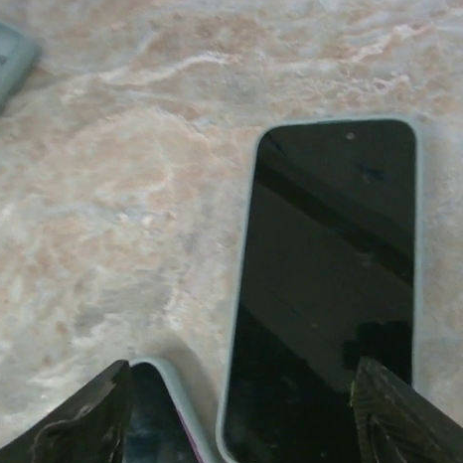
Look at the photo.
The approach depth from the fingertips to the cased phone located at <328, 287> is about 2.5 inches.
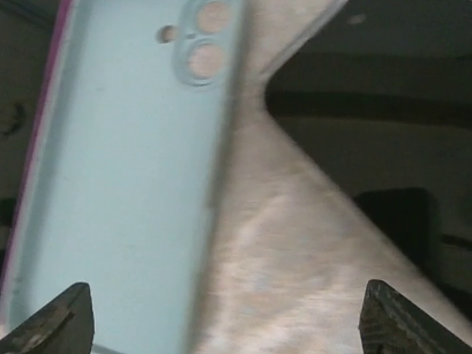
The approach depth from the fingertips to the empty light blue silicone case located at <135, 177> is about 3.0 inches.
